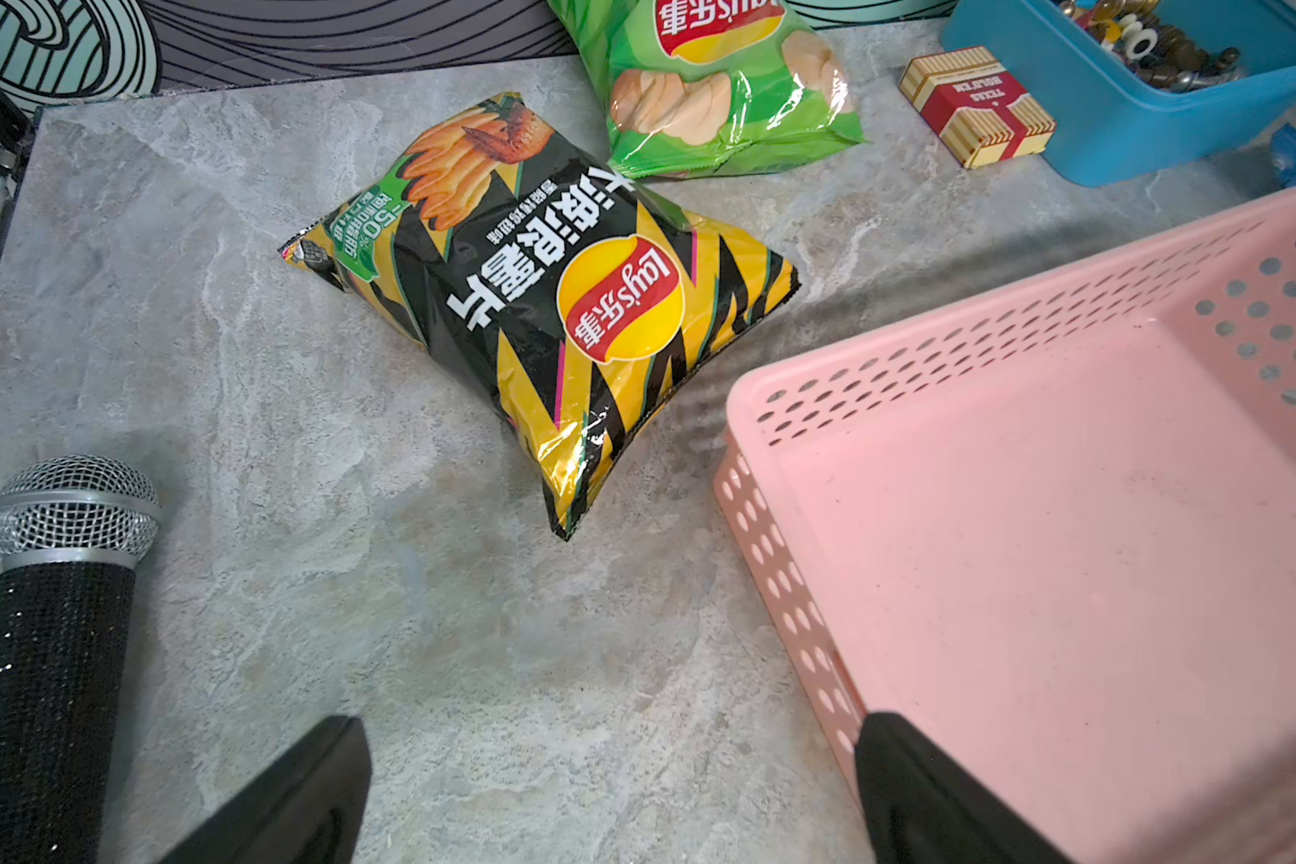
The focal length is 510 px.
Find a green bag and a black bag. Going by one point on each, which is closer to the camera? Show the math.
Green bag: pixel (712, 78), depth ≈ 29.1 cm
Black bag: pixel (562, 317), depth ≈ 22.1 cm
Comparison: 22.1 < 29.1
Answer: black bag
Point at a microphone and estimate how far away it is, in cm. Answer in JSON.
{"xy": [60, 617], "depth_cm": 18.3}
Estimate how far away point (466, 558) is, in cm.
24.3
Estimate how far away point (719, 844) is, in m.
0.20
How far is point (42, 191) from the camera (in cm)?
31.6
